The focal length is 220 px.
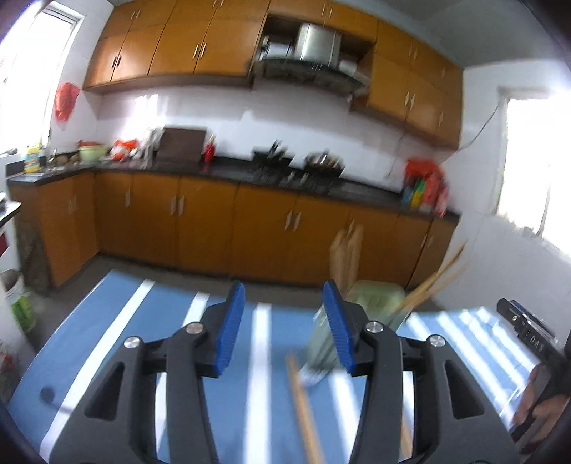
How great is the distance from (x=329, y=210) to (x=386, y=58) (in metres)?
1.37

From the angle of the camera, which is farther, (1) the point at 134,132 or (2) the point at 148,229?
(1) the point at 134,132

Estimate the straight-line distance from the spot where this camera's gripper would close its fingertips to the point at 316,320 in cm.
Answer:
19.8

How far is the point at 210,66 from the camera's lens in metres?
1.12

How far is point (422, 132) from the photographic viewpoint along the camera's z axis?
1.52 m

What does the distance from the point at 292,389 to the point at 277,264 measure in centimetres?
122.0

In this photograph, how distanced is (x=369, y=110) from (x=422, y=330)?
162.3 centimetres

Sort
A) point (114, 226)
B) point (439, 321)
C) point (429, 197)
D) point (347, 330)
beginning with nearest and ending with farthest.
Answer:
point (347, 330) → point (439, 321) → point (114, 226) → point (429, 197)

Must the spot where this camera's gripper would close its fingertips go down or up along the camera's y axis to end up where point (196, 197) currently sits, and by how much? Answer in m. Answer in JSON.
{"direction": "up", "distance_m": 0.253}

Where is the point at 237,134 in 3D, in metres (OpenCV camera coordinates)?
(-0.388, -0.809, 1.650)

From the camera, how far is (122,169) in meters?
1.12

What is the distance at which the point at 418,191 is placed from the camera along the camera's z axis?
177.2 cm

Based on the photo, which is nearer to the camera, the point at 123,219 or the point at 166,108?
the point at 123,219

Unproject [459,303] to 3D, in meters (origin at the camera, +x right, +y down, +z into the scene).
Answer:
(1.509, 0.609, 1.372)

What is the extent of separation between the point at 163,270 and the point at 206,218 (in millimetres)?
554

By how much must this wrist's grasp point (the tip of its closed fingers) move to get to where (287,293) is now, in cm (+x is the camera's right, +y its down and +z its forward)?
(1.8, 39.2, 138.7)

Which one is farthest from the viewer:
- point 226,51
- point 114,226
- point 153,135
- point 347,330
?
point 153,135

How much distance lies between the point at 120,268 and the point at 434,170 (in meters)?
2.80

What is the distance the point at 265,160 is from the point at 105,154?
1506 mm

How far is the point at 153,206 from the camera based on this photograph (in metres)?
1.24

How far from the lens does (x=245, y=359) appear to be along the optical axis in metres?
0.30

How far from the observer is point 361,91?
1366 millimetres

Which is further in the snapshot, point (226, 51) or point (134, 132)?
point (134, 132)

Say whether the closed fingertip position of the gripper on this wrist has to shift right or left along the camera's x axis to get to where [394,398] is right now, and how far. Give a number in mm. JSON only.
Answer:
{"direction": "right", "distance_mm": 32}

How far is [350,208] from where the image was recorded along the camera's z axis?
1391 mm

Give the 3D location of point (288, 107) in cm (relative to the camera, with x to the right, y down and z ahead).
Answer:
(3.3, -104.4, 161.6)

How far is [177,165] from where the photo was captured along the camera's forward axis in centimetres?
139.0
